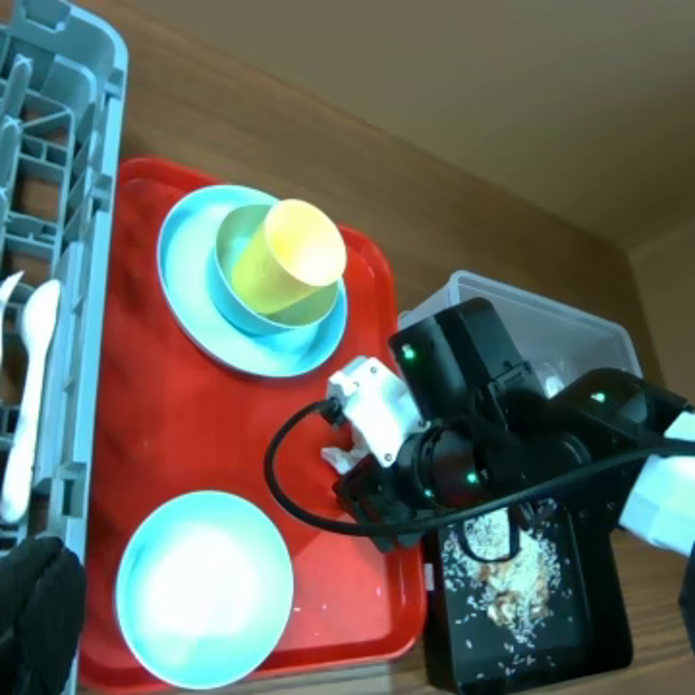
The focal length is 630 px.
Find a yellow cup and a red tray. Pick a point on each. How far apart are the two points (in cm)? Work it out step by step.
Yellow cup: at (294, 257), depth ≈ 48.0 cm
Red tray: at (192, 416), depth ≈ 47.9 cm
Gap across the image ≈ 14.4 cm
Depth gap = 48.0 − 47.9 = 0.1 cm
Total distance = √(gap across the image² + depth gap²) = √(14.4² + 0.1²) = 14.4 cm
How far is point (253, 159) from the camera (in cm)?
62.0
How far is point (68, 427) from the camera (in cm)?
34.5
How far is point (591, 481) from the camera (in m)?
0.311
